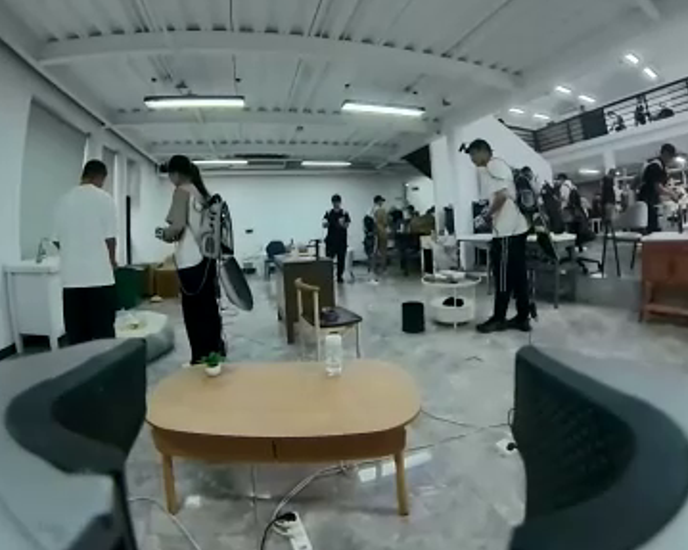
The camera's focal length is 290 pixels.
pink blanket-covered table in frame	False.
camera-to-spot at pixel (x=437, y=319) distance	3.00m.
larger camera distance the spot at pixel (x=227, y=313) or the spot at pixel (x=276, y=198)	The spot at pixel (x=276, y=198).
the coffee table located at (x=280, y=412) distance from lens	0.95m.
